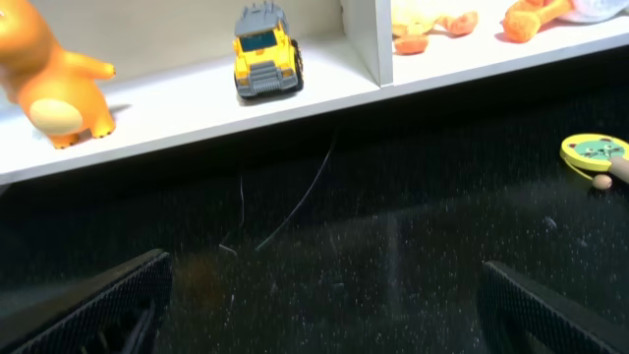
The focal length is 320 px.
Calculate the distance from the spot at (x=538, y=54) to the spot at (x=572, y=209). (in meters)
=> Around 0.136 m.
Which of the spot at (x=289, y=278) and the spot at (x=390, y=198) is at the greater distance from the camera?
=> The spot at (x=390, y=198).
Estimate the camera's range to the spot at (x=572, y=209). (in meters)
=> Around 0.255 m.
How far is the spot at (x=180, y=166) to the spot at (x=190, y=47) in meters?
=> Around 0.160 m.
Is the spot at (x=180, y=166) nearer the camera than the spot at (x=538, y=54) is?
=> No.
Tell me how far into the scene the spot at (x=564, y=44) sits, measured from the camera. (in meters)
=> Around 0.277 m.
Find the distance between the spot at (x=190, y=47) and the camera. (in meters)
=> Around 0.425 m.
